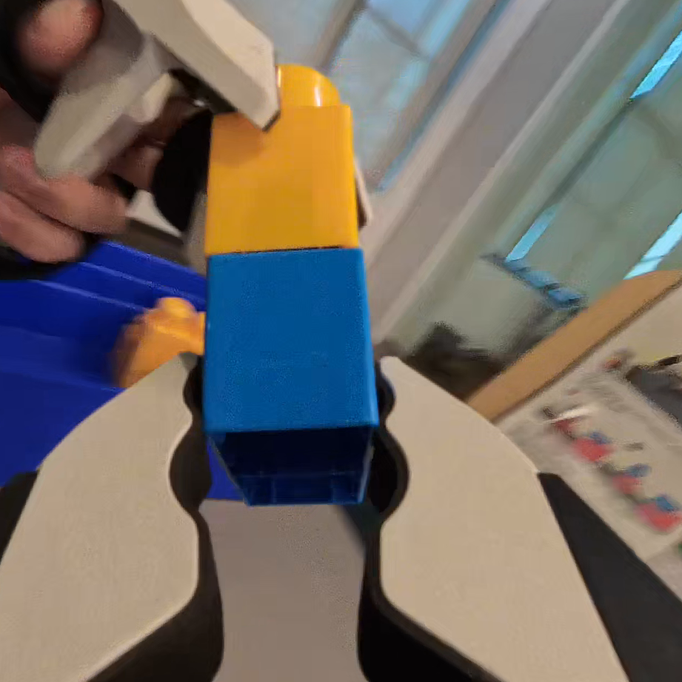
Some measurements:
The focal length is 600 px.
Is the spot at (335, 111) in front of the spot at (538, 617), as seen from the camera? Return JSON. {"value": false}
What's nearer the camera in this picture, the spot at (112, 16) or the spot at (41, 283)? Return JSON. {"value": "spot at (112, 16)"}
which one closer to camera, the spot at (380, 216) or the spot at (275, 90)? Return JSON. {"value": "spot at (275, 90)"}
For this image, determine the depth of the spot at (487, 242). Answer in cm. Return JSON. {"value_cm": 375.6}
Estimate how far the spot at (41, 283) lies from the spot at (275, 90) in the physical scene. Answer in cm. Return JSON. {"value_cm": 43.2}
